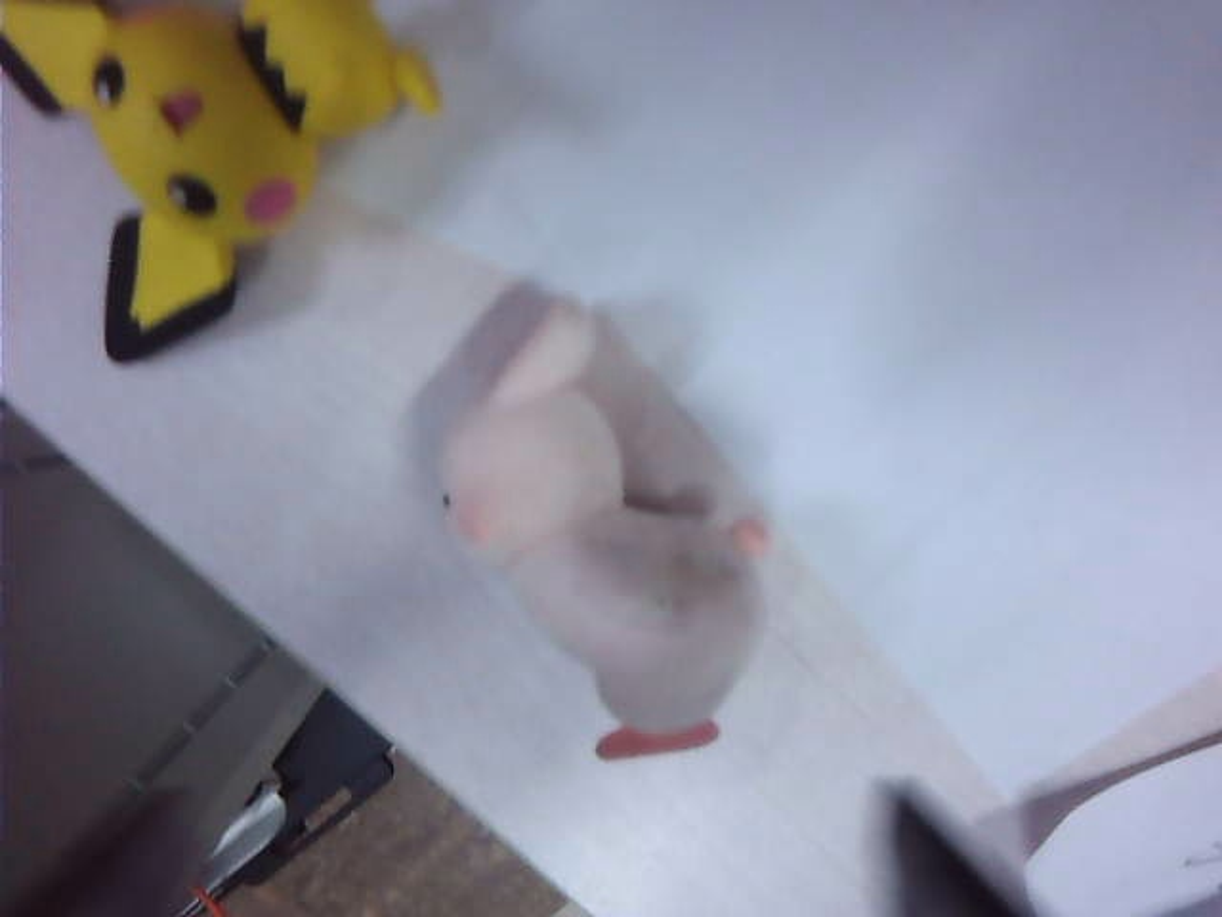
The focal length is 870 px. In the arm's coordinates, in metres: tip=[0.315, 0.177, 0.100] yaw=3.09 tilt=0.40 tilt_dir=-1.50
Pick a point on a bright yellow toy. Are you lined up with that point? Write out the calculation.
Bright yellow toy: pixel (210, 106)
Spot straight below the gripper: (580, 661)
Error right in the image ≈ -0.052 m
Error up in the image ≈ 0.079 m
Image right, in the arm's axes = (cos(yaw), sin(yaw)) = (cos(3.09), sin(3.09)) = (-0.999, 0.052)
Image up, in the arm's axes = (-sin(yaw), cos(yaw)) = (-0.052, -0.999)
Move = error right · image right + error up · image up = -0.052 · (-0.999, 0.052) + 0.079 · (-0.052, -0.999) = (0.048, -0.082) m
New position = tip + move = (0.315, 0.177) + (0.048, -0.082) = (0.363, 0.095) m
Length of the move = √(0.048² + (-0.082)²) = 0.095 m
Lined up (within 0.02 m)? 0.095 ≥ 0.02, so no
